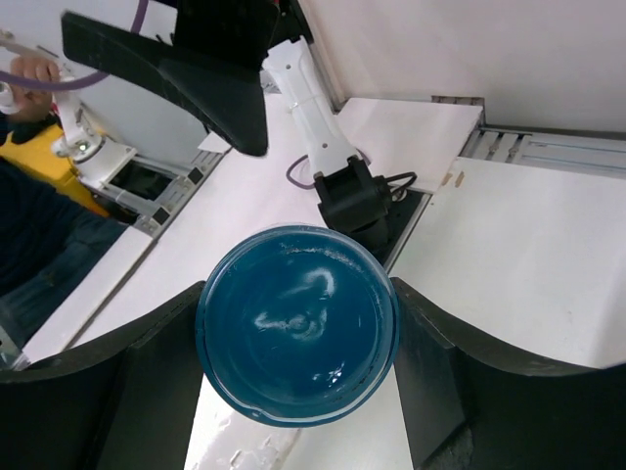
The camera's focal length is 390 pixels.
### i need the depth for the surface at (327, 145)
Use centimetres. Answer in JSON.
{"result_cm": 47.1}

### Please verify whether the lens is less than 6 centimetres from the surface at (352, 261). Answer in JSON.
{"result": false}

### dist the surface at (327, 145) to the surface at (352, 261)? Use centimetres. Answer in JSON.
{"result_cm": 37.1}

